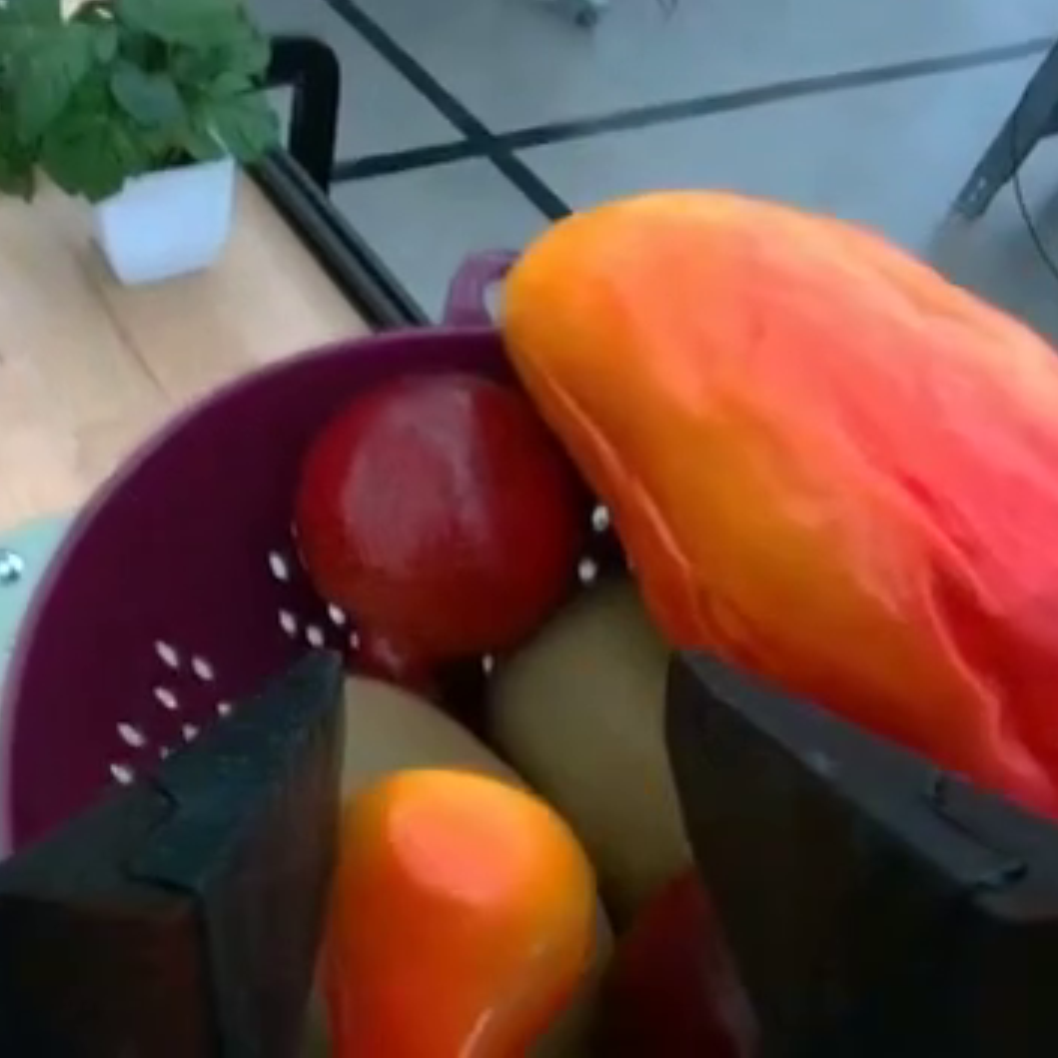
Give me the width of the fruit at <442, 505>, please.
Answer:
Roughly 44 millimetres
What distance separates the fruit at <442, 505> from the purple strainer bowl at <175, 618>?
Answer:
Roughly 47 millimetres
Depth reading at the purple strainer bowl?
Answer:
Roughly 157 millimetres
